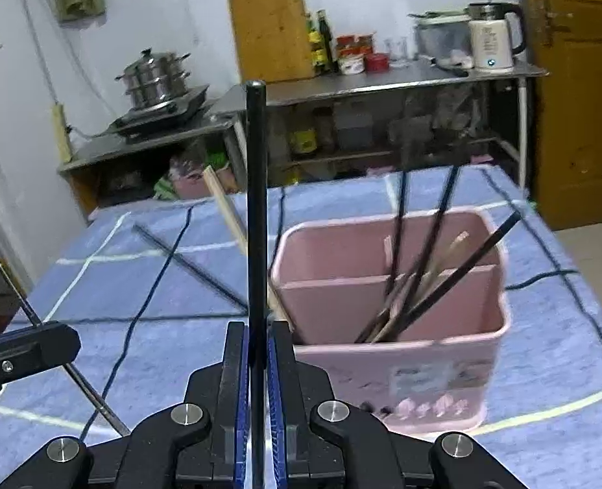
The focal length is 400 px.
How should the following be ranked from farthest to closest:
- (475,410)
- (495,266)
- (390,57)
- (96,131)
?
(96,131)
(390,57)
(475,410)
(495,266)

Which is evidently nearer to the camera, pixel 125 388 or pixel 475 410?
pixel 475 410

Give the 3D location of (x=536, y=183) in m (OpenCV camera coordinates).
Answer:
(0.972, -0.240, 1.416)

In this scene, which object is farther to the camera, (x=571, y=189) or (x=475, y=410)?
(x=571, y=189)

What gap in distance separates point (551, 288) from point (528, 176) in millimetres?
1333

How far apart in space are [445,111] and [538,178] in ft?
1.540

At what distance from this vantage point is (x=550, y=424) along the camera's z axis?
0.807 ft

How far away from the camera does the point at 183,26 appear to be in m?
1.493

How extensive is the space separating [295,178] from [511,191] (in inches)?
50.46

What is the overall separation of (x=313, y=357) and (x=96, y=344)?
31.5 cm

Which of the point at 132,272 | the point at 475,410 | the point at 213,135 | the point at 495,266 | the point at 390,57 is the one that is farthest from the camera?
the point at 390,57

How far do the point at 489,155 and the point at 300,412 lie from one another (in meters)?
1.651

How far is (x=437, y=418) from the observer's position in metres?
0.268

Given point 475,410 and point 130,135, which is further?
point 130,135

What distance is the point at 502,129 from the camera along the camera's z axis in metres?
1.470

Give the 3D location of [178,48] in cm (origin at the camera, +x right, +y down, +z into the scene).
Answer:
(-52.2, -86.4, 154.8)

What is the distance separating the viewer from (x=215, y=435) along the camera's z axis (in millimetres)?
74

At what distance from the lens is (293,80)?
1.521m

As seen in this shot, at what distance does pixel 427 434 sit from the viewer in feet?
0.888

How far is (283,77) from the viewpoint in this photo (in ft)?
5.037

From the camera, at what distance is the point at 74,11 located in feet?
4.399

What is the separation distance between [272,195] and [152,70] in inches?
39.17

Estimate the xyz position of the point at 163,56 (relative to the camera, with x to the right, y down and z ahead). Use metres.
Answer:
(-0.497, -0.702, 1.306)
